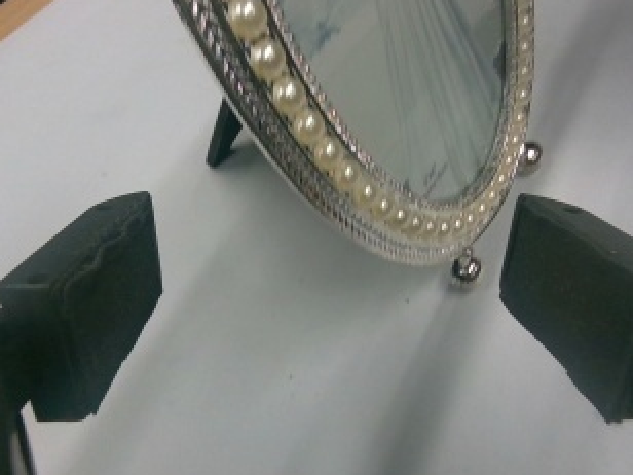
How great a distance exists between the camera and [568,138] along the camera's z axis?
18.6cm

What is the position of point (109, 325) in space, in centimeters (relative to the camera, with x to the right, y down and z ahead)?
(-3.7, 1.6, 7.8)

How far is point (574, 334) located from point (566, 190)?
108mm

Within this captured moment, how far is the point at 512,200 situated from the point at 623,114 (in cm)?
6.5

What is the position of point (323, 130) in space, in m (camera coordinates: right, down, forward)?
(0.001, -0.023, 0.097)

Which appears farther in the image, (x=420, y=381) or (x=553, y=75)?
(x=553, y=75)

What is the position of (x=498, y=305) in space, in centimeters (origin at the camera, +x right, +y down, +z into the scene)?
(6.2, 2.3, 15.4)

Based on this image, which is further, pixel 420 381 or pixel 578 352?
pixel 420 381

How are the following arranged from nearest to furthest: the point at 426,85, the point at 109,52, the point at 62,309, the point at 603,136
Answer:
the point at 62,309 < the point at 426,85 < the point at 603,136 < the point at 109,52

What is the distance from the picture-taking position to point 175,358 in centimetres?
16.1

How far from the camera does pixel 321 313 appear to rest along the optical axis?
162 mm

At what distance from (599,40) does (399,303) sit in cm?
16.5

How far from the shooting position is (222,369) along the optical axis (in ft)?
0.513

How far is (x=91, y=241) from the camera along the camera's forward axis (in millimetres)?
77

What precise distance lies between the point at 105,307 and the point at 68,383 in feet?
0.044

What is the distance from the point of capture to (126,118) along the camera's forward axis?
23.8 cm

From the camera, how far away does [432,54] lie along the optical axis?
0.126m

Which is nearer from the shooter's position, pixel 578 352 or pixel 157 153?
pixel 578 352

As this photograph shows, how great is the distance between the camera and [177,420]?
0.490ft

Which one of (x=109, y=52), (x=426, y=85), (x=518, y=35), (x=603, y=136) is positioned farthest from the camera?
(x=109, y=52)

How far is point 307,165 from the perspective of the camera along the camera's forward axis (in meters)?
0.098

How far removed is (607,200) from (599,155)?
0.073 feet
